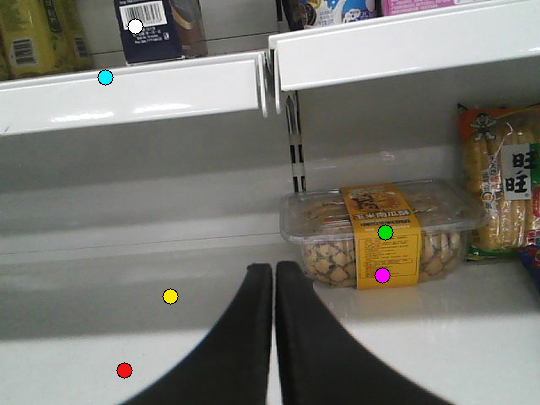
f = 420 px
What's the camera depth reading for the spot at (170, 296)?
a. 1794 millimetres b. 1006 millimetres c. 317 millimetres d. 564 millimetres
d
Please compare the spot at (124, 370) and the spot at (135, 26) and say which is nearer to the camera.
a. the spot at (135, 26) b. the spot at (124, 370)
a
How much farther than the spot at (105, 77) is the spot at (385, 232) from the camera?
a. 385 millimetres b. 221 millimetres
b
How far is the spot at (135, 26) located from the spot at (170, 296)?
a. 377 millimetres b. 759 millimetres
a
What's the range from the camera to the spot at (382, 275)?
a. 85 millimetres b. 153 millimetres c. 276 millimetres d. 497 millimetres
d
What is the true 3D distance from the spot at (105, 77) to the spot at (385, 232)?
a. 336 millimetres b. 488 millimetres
a
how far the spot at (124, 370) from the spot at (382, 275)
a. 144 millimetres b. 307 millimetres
b
